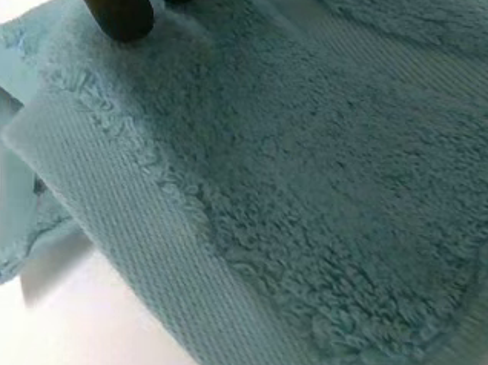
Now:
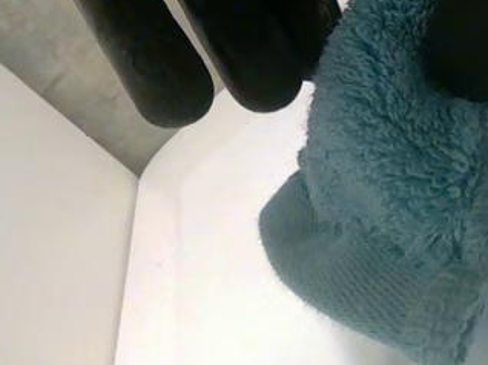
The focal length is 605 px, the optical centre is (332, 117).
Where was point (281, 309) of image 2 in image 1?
out of view
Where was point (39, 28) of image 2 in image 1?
out of view
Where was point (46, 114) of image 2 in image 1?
out of view
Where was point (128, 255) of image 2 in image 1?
out of view
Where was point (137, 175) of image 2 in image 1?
out of view
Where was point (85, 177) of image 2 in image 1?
out of view
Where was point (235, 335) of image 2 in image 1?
out of view
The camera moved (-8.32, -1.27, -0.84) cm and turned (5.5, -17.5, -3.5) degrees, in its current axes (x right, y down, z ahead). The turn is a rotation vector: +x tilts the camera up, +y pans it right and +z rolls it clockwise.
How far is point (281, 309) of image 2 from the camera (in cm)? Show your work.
Match in image 1: out of view, so can't triangulate
Depth by eye ≈ 31.3 cm
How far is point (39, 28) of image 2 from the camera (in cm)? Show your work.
Match in image 1: out of view, so can't triangulate
Depth by eye ≈ 64.2 cm
